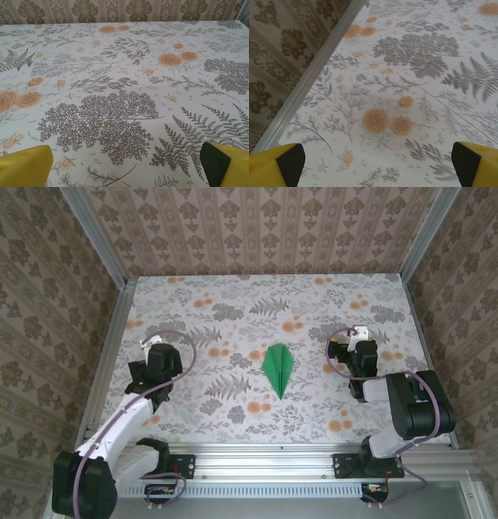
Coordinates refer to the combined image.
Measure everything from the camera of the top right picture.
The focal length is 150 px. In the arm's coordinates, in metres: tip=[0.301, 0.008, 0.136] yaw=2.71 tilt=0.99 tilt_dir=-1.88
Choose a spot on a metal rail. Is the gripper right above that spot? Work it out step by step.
Metal rail: at (311, 74)
Where the gripper would land: (393, 166)
Offset right in the image ≈ -0.161 m
Offset up in the image ≈ 0.178 m
Image right, in the arm's axes = (cos(yaw), sin(yaw)) = (cos(2.71), sin(2.71)) = (-0.908, 0.418)
Image up, in the arm's axes = (-sin(yaw), cos(yaw)) = (-0.418, -0.908)
Move = offset right * image right + offset up * image up = -0.161 * (-0.908, 0.418) + 0.178 * (-0.418, -0.908) = (0.072, -0.229) m
New position = tip + move = (0.301, 0.008) + (0.072, -0.229) = (0.373, -0.221) m
Length of the move = sqrt(0.072^2 + (-0.229)^2) = 0.240 m
Lined up (within 0.02 m)? 0.240 >= 0.02, so no
